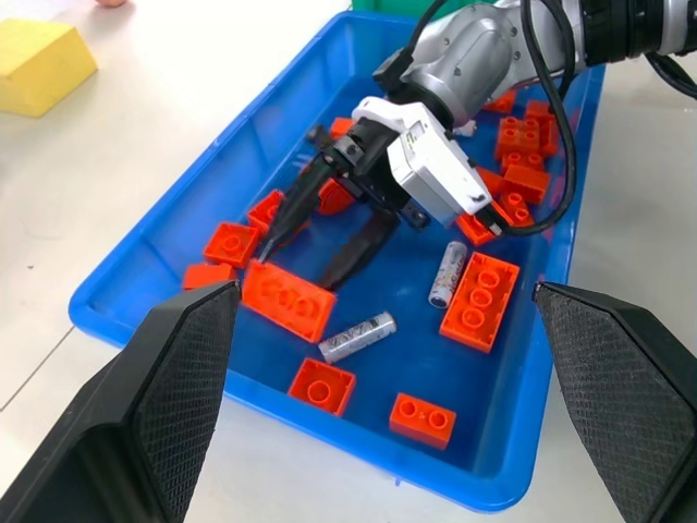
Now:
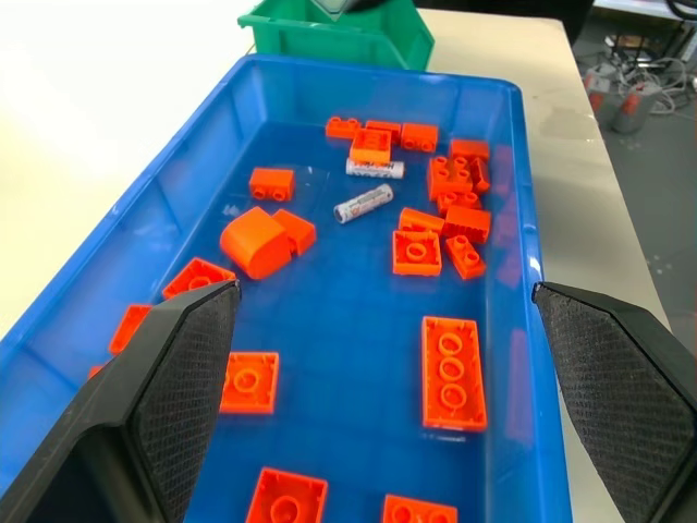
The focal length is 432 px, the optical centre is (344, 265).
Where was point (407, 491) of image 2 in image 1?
[421, 396]
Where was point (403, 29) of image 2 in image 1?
out of view
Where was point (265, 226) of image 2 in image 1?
hidden
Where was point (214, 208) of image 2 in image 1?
[298, 148]
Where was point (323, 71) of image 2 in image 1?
[410, 28]
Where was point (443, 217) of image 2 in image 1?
[502, 174]
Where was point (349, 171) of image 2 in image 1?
hidden
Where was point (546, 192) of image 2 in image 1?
[619, 160]
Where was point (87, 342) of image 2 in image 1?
[188, 244]
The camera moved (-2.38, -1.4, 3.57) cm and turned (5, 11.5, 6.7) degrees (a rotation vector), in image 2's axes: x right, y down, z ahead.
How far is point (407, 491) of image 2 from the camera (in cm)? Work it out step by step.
In image 1: (421, 396)
Lens distortion: small
Without the rotation = (421, 396) rotated by (-5, -11.5, -6.7) degrees = (352, 430)
Disparity in y = 430 - 491 = -61 px
Pixels from centre = 430 - 265 = 165 px
Depth = (focal length * move down - pixels from centre * move ahead) / disparity = (432 * (-1.4) - 165 * 3.57) / (-61) = (-604.8 - 589.05) / (-61) = -1193.85 / (-61) = 19.6 cm
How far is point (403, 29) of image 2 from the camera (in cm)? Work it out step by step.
In image 1: out of view, so can't triangulate
Depth ≈ 44.0 cm
